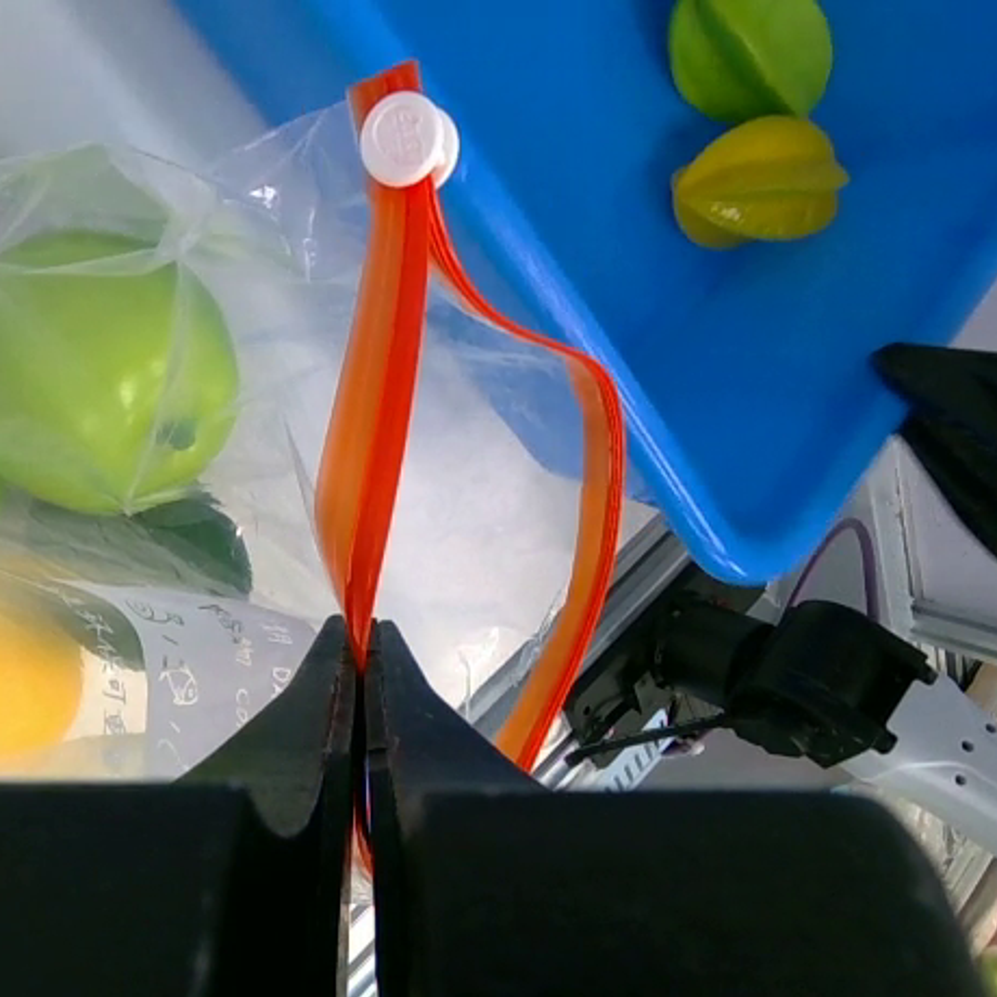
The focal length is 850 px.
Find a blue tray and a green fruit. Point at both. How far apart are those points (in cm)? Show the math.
Blue tray: pixel (761, 412), depth: about 36.4 cm
Green fruit: pixel (94, 356), depth: about 26.1 cm
Difference across the image: about 25.4 cm
Depth difference = 36.4 - 26.1 = 10.3 cm
Total distance = sqrt(difference across the image^2 + depth difference^2) = sqrt(25.4^2 + 10.3^2) = 27.4 cm
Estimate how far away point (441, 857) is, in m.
0.034
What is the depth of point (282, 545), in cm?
37.7
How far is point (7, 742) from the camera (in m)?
0.305
